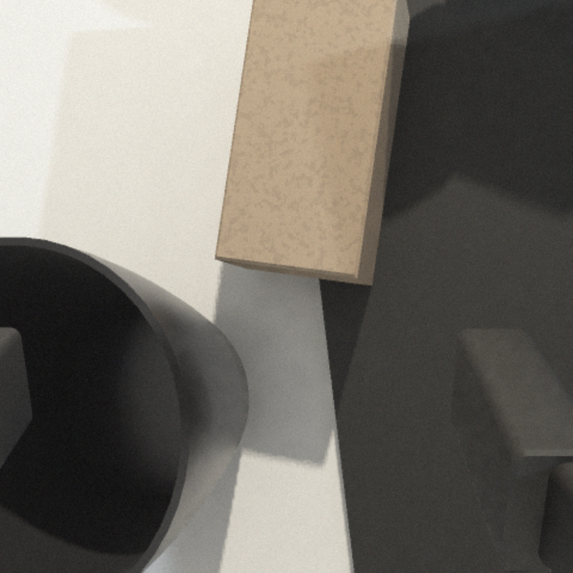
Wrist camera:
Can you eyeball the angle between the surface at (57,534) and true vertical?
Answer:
9 degrees
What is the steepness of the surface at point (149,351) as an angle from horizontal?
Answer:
0 degrees
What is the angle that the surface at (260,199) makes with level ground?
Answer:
0 degrees
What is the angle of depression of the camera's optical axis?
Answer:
76 degrees
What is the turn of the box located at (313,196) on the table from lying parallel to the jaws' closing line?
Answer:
82 degrees
